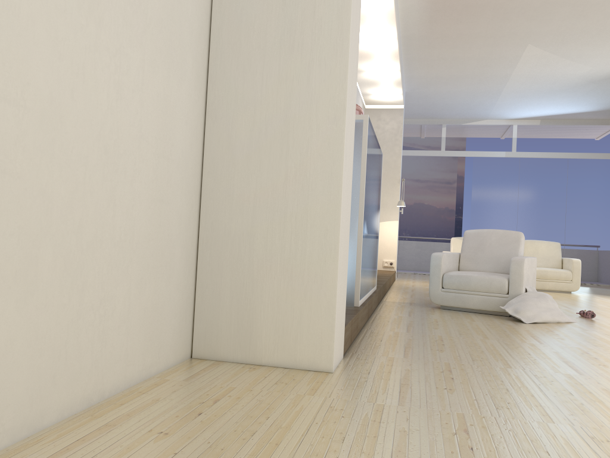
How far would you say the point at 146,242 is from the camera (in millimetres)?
2166

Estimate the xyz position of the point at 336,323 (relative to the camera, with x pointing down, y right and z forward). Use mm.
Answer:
(451, 149, 2522)

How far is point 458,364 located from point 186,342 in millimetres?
1433

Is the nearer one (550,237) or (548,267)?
(548,267)

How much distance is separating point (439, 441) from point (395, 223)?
8.20 m

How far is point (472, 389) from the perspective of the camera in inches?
92.2

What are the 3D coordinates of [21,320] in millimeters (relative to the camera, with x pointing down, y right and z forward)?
(259, -803, 1499)

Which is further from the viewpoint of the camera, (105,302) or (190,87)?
(190,87)

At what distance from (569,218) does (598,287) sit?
1.60 m

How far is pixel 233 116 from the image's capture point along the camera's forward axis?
265 cm

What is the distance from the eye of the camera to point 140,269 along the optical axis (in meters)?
2.13

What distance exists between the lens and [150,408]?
1857mm

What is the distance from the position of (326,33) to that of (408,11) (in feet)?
15.2

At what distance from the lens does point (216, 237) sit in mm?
2643

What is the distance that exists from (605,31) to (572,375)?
236 inches

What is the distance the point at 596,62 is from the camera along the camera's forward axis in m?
8.07

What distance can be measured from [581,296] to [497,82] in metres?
3.88

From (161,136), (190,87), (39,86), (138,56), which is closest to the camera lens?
(39,86)

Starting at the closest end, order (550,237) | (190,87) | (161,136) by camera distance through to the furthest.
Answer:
(161,136) → (190,87) → (550,237)

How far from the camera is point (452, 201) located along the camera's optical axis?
741 inches

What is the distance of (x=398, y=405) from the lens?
204 cm

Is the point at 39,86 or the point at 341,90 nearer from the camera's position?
the point at 39,86

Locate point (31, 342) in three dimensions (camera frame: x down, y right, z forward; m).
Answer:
(0.33, -0.80, 1.54)
